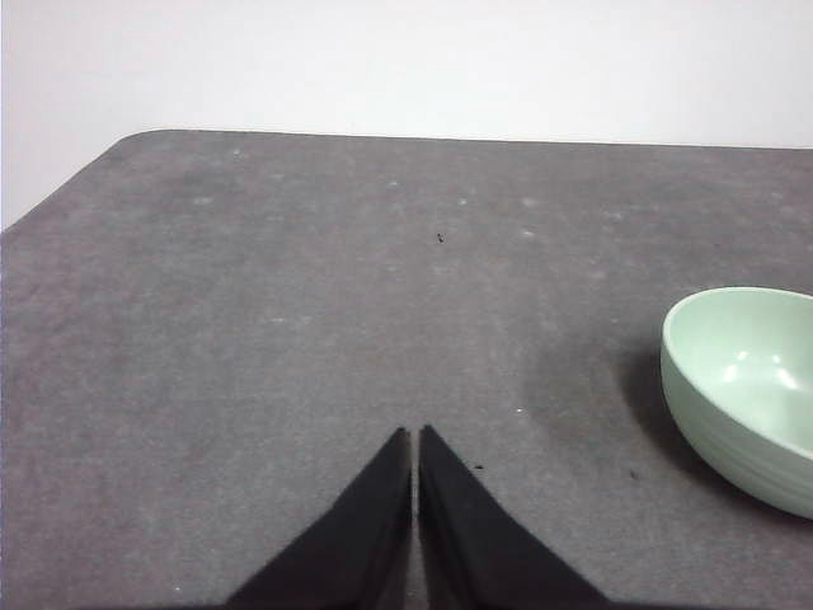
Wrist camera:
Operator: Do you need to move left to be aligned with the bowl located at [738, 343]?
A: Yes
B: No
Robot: B: No
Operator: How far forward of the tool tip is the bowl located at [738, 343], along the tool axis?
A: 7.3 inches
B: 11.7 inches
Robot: A: 7.3 inches
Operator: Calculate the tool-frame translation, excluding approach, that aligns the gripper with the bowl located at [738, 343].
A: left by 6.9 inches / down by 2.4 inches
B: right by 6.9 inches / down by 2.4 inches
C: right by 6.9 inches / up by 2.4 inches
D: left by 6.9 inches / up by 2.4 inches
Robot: B: right by 6.9 inches / down by 2.4 inches
